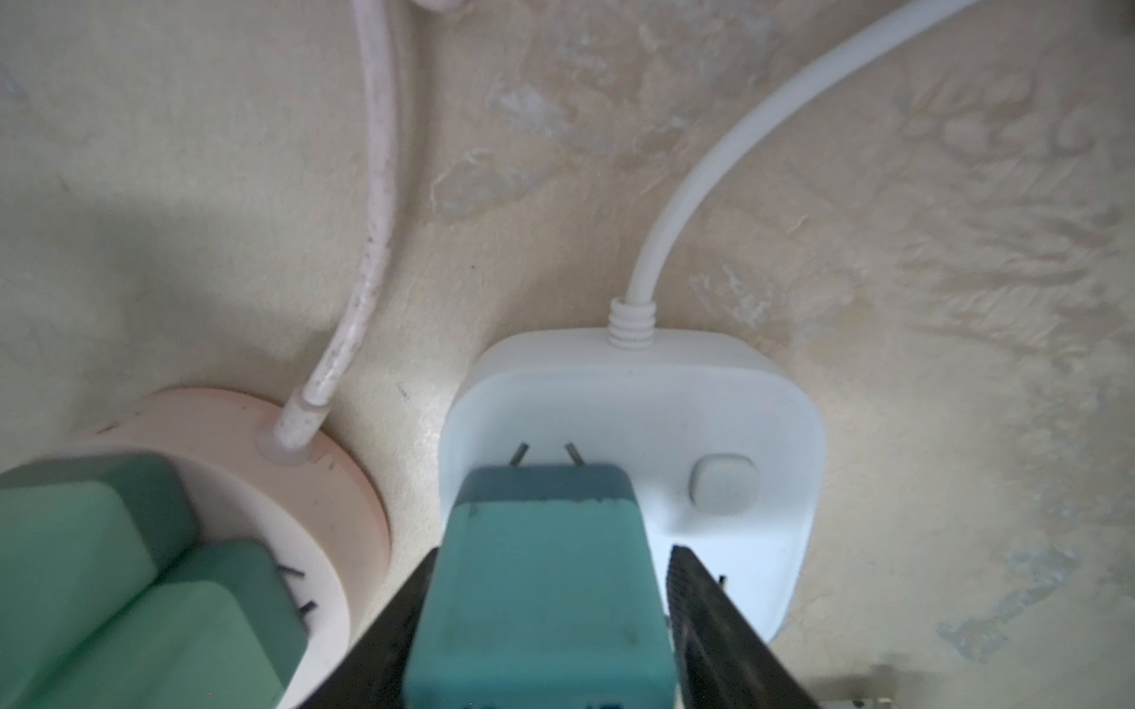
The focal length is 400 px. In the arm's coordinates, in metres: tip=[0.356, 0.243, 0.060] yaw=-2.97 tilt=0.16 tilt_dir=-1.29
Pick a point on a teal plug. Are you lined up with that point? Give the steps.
Teal plug: pixel (540, 614)
Going straight down, the gripper lands at: (558, 469)
Offset right in the picture ≈ -0.002 m
Offset up in the picture ≈ 0.021 m, ignoring height (the point only appears below the landing spot because of the viewpoint)
Picture right, in the arm's axes = (cos(yaw), sin(yaw)) = (cos(-2.97), sin(-2.97)) = (-0.985, -0.171)
Picture up, in the arm's axes = (-sin(yaw), cos(yaw)) = (0.171, -0.985)
Move = offset right × picture right + offset up × picture up = -0.002 × (-0.985, -0.171) + 0.021 × (0.171, -0.985) = (0.006, -0.020) m
New position = tip + move = (0.356, 0.243) + (0.006, -0.020) = (0.362, 0.223) m
Length of the move = √(0.006² + (-0.020)²) = 0.021 m
Lined up (within 0.02 m)? 0.021 ≥ 0.02, so no
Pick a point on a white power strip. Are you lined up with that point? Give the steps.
White power strip: pixel (736, 392)
Going straight down, the gripper lands at: (558, 469)
Offset right in the picture ≈ 0.041 m
Offset up in the picture ≈ 0.040 m
Picture right, in the arm's axes = (cos(yaw), sin(yaw)) = (cos(-2.97), sin(-2.97)) = (-0.985, -0.171)
Picture up, in the arm's axes = (-sin(yaw), cos(yaw)) = (0.171, -0.985)
Move = offset right × picture right + offset up × picture up = 0.041 × (-0.985, -0.171) + 0.040 × (0.171, -0.985) = (-0.034, -0.046) m
New position = tip + move = (0.356, 0.243) + (-0.034, -0.046) = (0.322, 0.197) m
Length of the move = √((-0.034)² + (-0.046)²) = 0.057 m
Lined up (within 0.02 m)? 0.057 ≥ 0.02, so no
